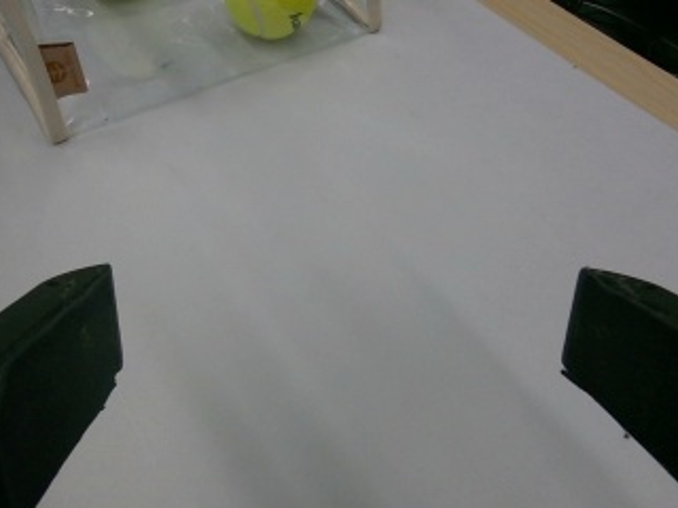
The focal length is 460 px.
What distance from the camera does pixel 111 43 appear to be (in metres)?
0.319

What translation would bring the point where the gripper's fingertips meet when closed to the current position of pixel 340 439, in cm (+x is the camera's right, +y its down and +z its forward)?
(0.0, 7.3, 8.4)

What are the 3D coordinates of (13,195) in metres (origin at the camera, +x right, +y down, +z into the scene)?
(-0.181, -0.032, 0.241)

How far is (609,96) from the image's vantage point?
1.129 ft

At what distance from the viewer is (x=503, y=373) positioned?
0.729ft

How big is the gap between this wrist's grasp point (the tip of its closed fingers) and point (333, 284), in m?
0.124

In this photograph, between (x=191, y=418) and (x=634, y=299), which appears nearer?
(x=634, y=299)

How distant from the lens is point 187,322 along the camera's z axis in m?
0.215

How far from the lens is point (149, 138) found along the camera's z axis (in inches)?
10.80

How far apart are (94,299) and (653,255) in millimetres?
292

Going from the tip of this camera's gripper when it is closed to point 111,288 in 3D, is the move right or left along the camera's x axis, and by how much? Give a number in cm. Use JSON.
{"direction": "left", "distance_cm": 4.1}

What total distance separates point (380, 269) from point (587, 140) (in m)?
0.180

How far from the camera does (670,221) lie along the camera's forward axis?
28.6 cm

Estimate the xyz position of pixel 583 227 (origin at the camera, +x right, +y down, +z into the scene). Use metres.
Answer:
(0.140, -0.015, 0.276)

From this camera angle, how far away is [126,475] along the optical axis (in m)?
0.179

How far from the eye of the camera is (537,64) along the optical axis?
0.356 m

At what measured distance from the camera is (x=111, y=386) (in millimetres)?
80

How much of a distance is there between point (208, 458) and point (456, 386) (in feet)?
0.374

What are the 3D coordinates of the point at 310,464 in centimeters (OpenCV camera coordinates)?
(-1.2, 8.7, 19.0)

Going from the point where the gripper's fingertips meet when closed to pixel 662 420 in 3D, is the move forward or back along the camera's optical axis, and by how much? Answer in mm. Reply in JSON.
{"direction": "back", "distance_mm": 37}

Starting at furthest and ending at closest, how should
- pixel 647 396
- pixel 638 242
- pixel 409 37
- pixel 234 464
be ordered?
pixel 409 37 → pixel 638 242 → pixel 234 464 → pixel 647 396

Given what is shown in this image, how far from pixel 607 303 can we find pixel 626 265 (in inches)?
8.35

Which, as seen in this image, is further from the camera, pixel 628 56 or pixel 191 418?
pixel 628 56

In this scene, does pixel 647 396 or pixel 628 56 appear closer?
pixel 647 396

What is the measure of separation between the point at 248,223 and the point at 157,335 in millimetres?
77

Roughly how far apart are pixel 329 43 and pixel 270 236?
179 millimetres

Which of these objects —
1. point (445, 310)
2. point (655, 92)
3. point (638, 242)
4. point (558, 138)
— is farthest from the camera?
point (655, 92)
